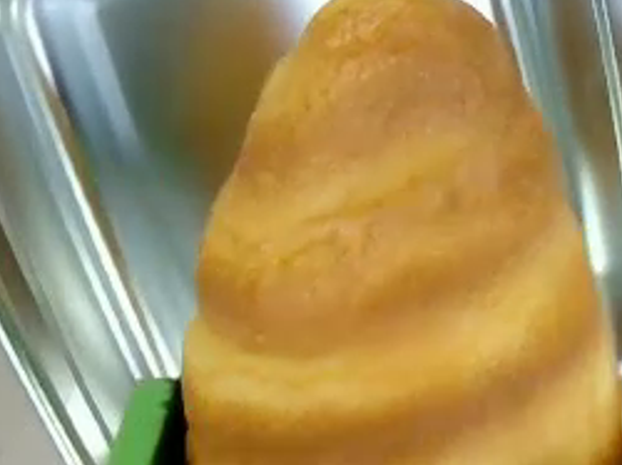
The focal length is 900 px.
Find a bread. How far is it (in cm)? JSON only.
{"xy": [394, 329], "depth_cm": 11.3}
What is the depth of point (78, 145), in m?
0.190
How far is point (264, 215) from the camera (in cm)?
11.6
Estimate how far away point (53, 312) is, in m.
0.181
